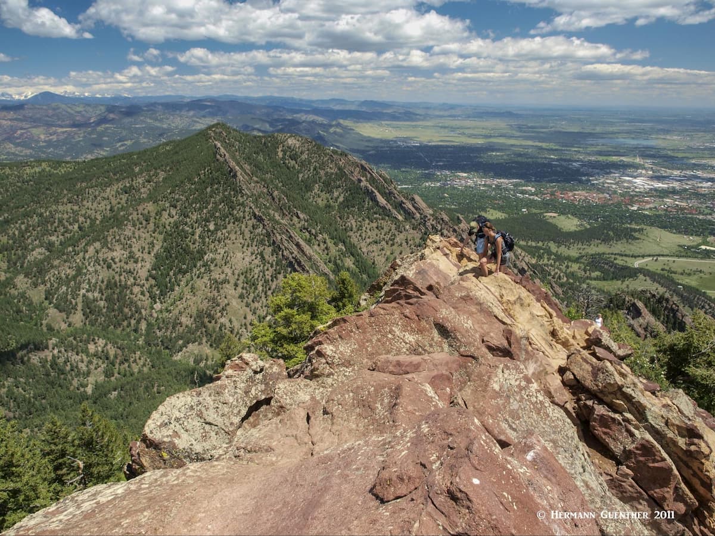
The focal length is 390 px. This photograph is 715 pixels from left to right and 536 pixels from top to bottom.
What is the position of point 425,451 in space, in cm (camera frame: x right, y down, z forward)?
(224, 601, 1270)

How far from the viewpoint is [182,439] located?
64.6 feet

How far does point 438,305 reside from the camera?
23.5 m

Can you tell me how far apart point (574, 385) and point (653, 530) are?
24.6 feet

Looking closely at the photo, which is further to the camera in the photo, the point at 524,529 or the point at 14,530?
the point at 14,530

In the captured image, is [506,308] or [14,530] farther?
[506,308]

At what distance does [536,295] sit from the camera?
33312 millimetres

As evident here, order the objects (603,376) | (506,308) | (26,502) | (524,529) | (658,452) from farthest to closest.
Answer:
(26,502) > (506,308) > (603,376) > (658,452) > (524,529)

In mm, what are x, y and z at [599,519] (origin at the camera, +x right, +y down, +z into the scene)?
(8229, 8554, 13180)

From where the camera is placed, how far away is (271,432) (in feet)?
57.2

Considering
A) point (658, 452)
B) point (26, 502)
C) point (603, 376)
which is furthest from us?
point (26, 502)

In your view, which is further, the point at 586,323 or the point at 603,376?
the point at 586,323

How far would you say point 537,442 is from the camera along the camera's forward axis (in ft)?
48.0

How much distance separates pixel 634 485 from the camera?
1611 centimetres

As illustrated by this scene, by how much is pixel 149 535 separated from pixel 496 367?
15.4 meters

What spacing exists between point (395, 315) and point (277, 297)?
3169 centimetres

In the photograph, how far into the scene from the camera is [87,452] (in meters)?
50.3

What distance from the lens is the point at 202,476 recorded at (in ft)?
49.1

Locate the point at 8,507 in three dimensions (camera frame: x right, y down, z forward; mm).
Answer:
(-33525, 23047, 37188)

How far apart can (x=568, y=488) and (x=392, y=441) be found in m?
6.10

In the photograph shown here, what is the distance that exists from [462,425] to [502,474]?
74.1 inches

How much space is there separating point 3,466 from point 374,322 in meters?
41.9

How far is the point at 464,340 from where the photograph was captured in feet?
71.3
